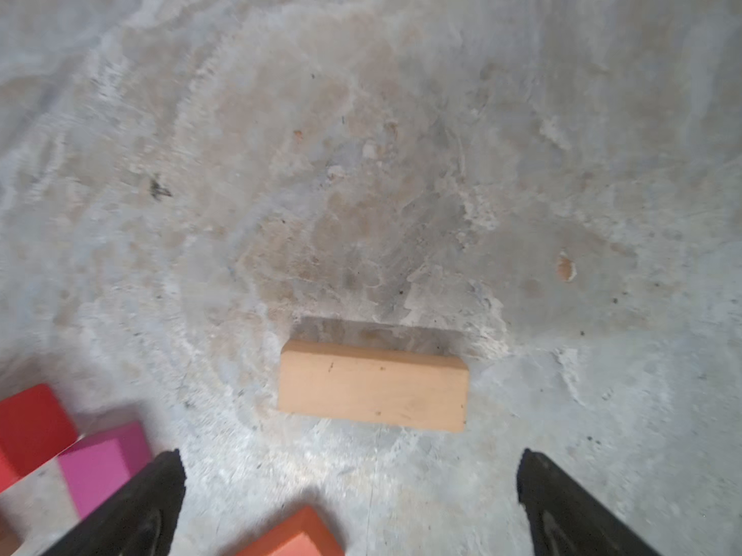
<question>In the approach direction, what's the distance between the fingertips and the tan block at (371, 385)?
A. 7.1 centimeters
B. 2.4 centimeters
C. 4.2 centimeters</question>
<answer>C.</answer>
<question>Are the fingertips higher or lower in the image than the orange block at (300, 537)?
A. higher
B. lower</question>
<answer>A.</answer>
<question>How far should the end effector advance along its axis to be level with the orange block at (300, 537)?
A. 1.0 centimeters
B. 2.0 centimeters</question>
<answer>B.</answer>
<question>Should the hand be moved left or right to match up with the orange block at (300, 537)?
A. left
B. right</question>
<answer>A.</answer>
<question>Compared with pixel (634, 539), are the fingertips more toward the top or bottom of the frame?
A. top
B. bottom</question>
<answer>A.</answer>
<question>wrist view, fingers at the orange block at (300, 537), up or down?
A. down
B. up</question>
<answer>A.</answer>
